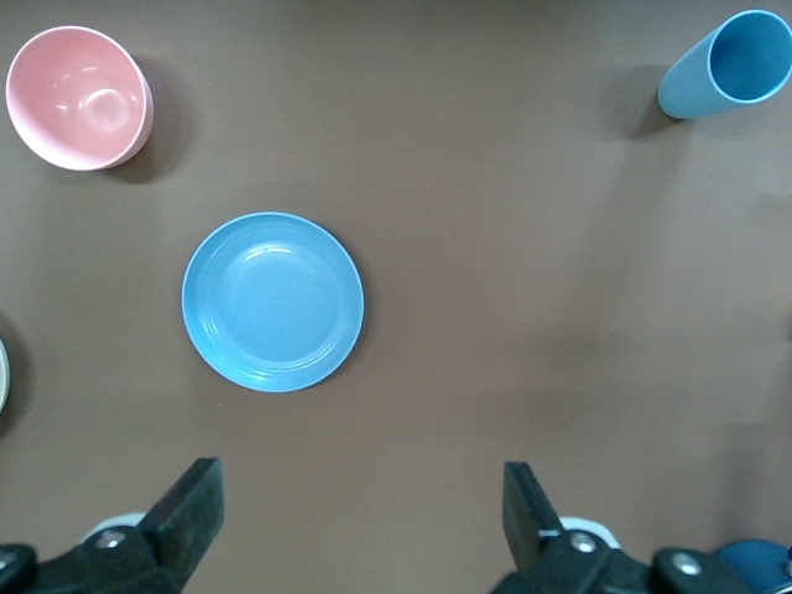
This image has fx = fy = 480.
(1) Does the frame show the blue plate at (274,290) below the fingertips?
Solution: no
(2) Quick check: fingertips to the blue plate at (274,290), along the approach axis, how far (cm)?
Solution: 37.9
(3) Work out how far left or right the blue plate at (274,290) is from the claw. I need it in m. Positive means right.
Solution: -0.125
